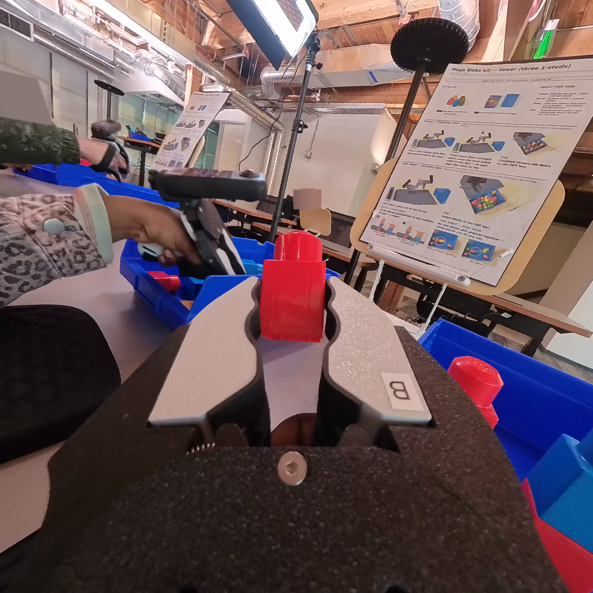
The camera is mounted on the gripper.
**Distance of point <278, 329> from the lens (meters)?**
About 0.121 meters from the camera.

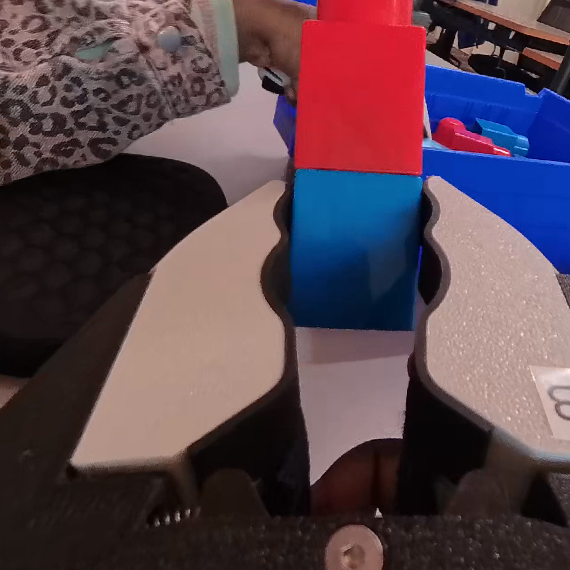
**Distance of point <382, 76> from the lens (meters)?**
About 0.112 meters from the camera.

